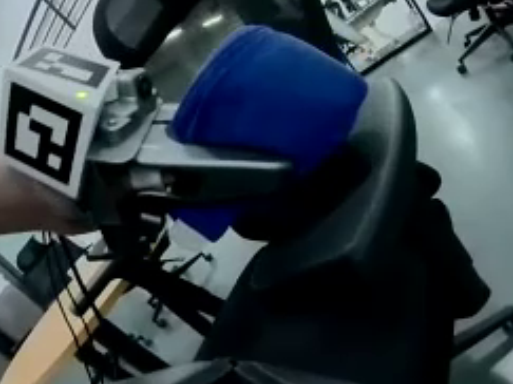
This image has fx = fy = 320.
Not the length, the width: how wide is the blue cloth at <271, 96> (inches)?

3.9 in

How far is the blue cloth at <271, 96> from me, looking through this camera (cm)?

18.5 cm

